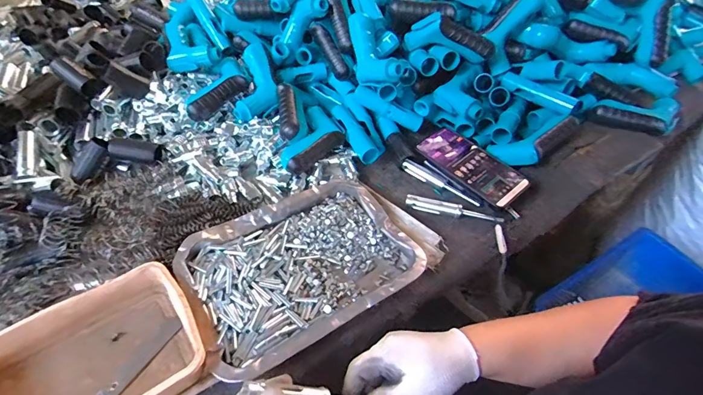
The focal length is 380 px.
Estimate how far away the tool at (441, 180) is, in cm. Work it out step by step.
Opposite edges: (401, 163), (480, 202)
Actual size across the view: about 13.2 cm
Apparent size = sqrt((480 - 401)^2 + (202 - 163)^2) = 88 px
Depth = focal length * actual size / apparent size = 380 * 13.2 / 88 = 57.0 cm
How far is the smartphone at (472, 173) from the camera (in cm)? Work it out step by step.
Opposite edges: (428, 137), (517, 197)
Actual size across the view: about 16.0 cm
Apparent size = sqrt((517 - 428)^2 + (197 - 137)^2) = 107 px
Depth = focal length * actual size / apparent size = 380 * 16.0 / 107 = 56.8 cm
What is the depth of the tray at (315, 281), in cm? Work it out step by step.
Opposite edges: (201, 338), (424, 252)
Actual size across the view: about 28.1 cm
Apparent size = sqrt((424 - 201)^2 + (338 - 252)^2) = 239 px
Depth = focal length * actual size / apparent size = 380 * 28.1 / 239 = 44.7 cm
